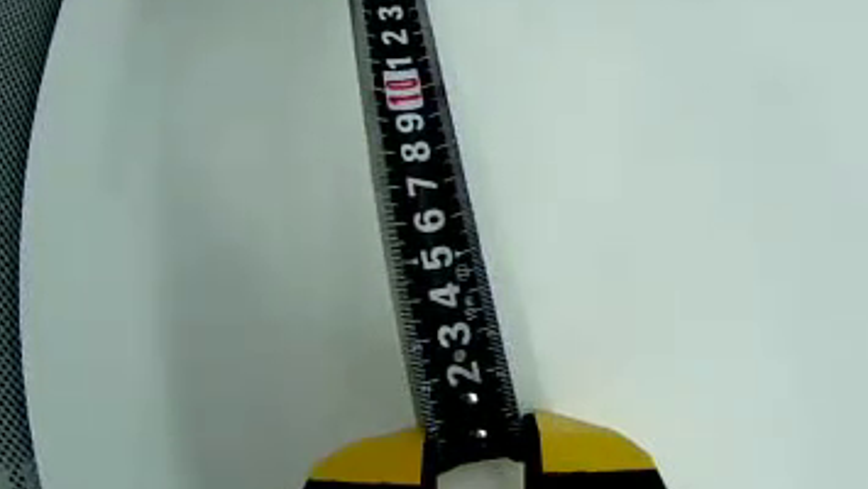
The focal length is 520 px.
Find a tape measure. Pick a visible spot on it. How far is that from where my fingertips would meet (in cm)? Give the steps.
Where the fingertips would meet: at (501, 418), depth ≈ 12.5 cm
Tape measure: at (456, 353), depth ≈ 12.0 cm
Forward = object depth - fingertip depth = 12.0 - 12.5 = -0.5 cm
Right of the fingertips ≈ -1.1 cm
Down from the fingertips ≈ -2.0 cm
Straight-line distance = √(forward² + right² + down²) = √((-0.5)² + (-1.1)² + (-2.0)²) = 2.3 cm
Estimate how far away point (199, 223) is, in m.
0.150
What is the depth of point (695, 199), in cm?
14.0
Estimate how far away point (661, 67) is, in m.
0.154
